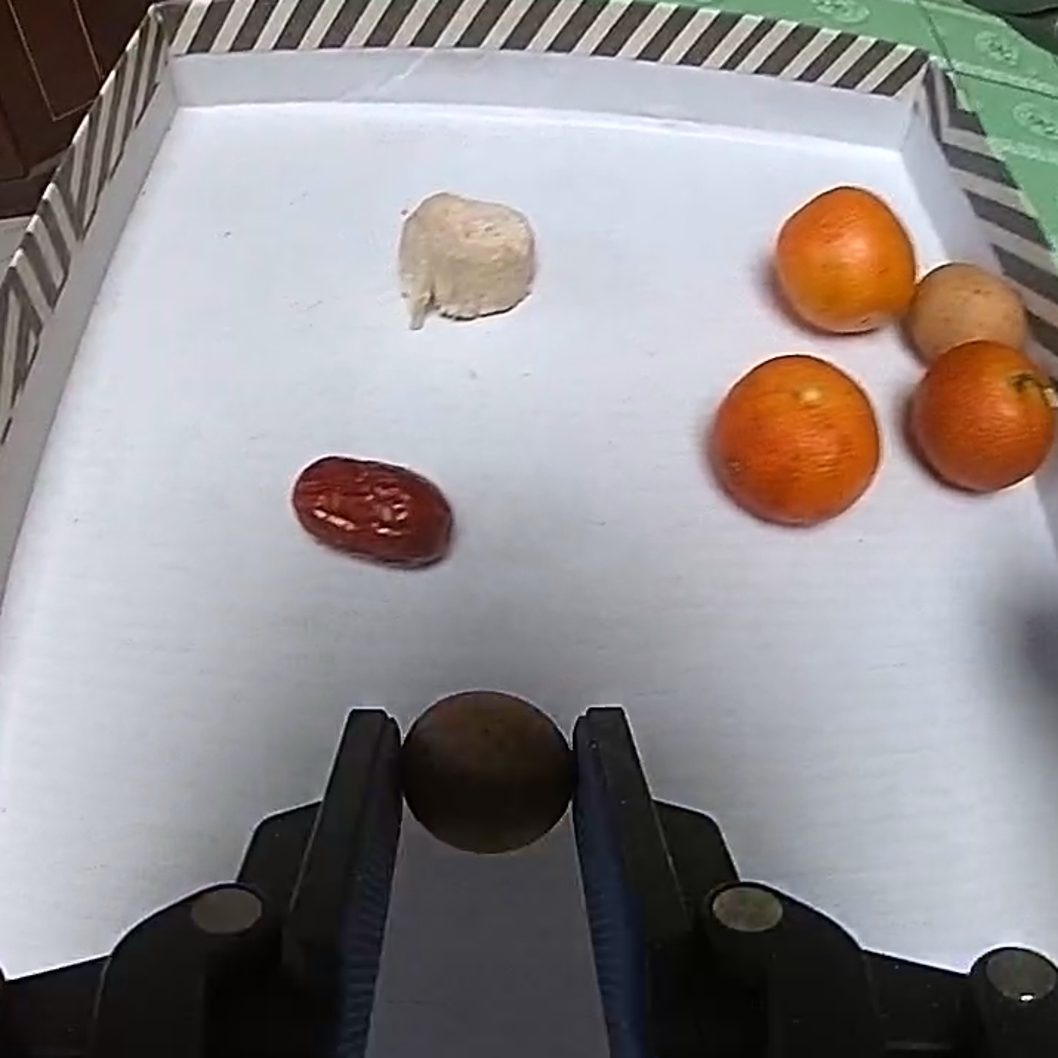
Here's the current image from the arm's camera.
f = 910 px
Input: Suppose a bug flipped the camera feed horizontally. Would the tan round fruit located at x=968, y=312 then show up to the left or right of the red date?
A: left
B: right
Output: A
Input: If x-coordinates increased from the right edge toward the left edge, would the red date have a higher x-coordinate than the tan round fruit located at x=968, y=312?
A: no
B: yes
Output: B
